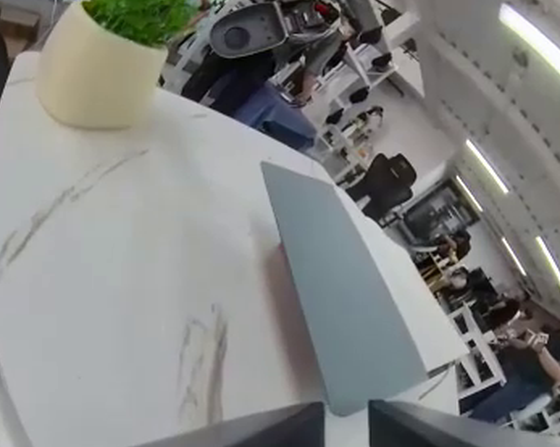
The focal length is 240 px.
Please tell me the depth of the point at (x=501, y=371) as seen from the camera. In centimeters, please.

About 118.9 cm from the camera.

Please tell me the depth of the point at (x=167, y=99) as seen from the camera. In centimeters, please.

About 32.9 cm from the camera.

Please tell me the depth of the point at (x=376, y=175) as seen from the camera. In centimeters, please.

About 213.2 cm from the camera.

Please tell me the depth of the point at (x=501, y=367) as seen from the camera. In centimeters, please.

About 126.0 cm from the camera.

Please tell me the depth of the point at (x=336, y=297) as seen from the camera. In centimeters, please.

About 13.9 cm from the camera.

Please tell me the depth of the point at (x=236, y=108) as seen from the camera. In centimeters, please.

About 183.6 cm from the camera.

